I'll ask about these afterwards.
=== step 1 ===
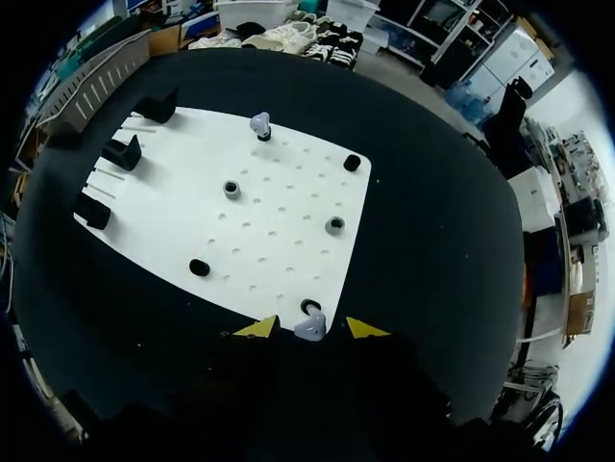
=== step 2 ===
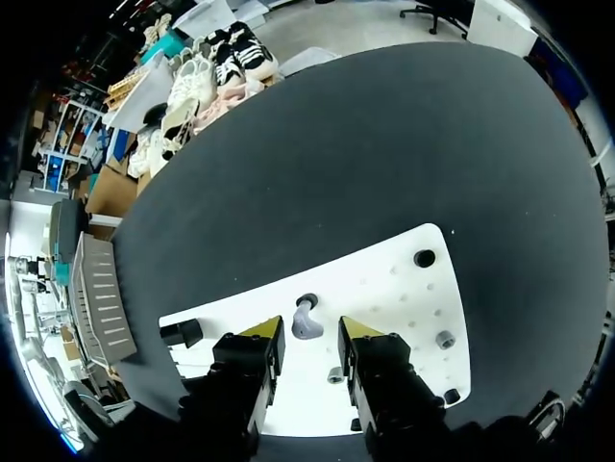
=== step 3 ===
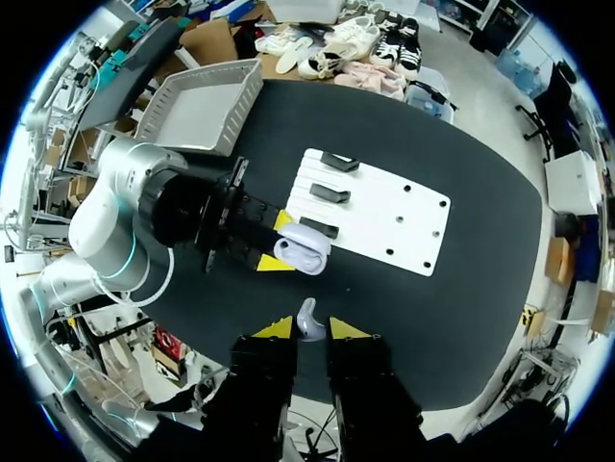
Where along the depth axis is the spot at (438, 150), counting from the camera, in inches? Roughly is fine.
13 in
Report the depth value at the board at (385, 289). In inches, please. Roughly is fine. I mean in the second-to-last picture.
5 in
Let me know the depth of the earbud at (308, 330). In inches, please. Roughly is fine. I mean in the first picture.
4 in
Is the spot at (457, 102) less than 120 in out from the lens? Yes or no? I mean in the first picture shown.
yes
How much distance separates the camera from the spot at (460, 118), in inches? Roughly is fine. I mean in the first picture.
64 in
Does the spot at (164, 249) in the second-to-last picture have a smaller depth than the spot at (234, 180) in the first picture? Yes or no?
no
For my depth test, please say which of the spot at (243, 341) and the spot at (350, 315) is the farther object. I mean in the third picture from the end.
the spot at (350, 315)
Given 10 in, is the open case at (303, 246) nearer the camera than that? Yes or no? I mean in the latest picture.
yes
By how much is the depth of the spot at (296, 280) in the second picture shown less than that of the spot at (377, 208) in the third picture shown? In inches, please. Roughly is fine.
8 in
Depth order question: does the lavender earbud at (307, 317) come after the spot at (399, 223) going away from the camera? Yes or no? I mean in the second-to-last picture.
no
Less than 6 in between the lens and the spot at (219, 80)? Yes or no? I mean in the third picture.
no
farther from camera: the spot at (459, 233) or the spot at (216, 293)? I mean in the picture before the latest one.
the spot at (216, 293)
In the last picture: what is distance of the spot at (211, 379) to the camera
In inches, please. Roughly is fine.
48 in
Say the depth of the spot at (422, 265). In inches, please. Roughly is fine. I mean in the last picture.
13 in
